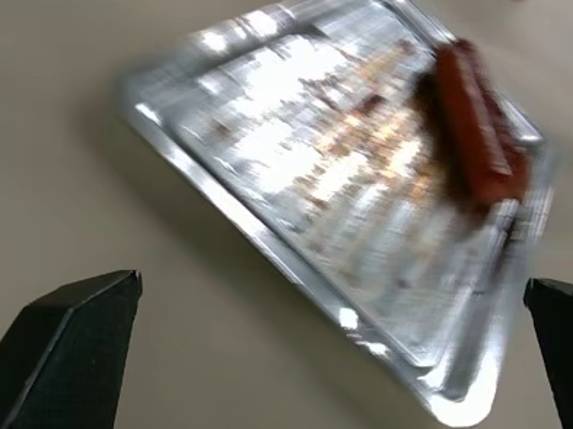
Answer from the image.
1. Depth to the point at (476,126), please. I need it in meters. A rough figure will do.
Roughly 0.25 m.
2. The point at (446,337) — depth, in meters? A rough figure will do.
Its depth is about 0.18 m.
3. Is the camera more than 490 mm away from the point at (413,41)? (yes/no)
No
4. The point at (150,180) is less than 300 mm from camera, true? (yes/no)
Yes
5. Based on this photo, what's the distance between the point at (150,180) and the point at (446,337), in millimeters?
Best guess: 105 mm.
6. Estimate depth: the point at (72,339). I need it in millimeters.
71 mm, roughly.
